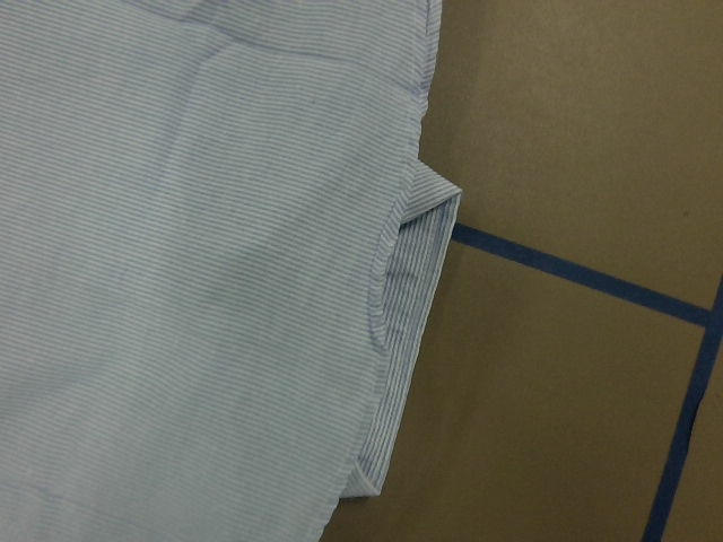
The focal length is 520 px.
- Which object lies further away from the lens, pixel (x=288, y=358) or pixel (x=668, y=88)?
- Pixel (x=668, y=88).
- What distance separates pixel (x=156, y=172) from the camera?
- About 26.5 cm.
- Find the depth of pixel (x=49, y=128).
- About 27.0 cm.
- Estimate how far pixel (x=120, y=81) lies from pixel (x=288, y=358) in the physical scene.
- About 17.2 cm.
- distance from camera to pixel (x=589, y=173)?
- About 28.8 cm.
